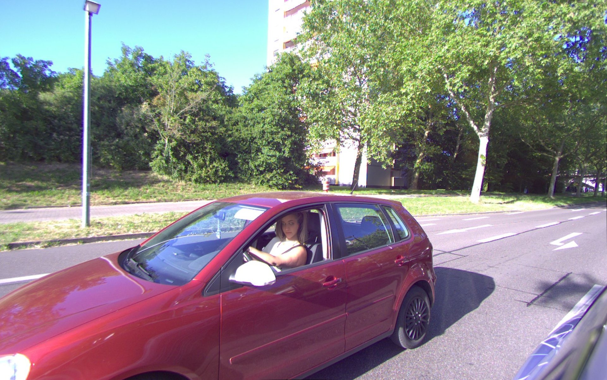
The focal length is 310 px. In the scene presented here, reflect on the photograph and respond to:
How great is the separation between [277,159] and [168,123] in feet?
23.8

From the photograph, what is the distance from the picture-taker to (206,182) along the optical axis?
19908 millimetres

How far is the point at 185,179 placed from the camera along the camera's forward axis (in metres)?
19.4

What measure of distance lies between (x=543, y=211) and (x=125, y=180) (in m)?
25.8

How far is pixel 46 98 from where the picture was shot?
69.3 ft

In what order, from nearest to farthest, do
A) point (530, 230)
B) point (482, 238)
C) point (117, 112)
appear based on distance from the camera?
point (482, 238) < point (530, 230) < point (117, 112)

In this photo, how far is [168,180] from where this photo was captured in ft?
61.0

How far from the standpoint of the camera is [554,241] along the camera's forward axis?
890 centimetres

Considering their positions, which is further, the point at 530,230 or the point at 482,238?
the point at 530,230

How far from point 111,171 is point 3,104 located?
5.73m

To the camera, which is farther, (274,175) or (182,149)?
(274,175)

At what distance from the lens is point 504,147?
43.5 metres

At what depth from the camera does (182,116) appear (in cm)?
2090

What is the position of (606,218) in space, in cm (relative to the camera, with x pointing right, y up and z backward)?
(1571, -158, -1605)

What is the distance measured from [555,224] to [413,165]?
2842cm

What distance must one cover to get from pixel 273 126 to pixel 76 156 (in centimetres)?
1221

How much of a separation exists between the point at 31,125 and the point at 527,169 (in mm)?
58529

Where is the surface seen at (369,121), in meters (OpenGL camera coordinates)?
(4.75, 4.24, -21.34)

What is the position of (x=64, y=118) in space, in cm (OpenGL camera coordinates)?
(-1407, 393, -1883)

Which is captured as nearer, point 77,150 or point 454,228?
point 454,228

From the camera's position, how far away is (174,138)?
19.3 meters

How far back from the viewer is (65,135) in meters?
17.9

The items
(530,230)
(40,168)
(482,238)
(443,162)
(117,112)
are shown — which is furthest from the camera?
(443,162)
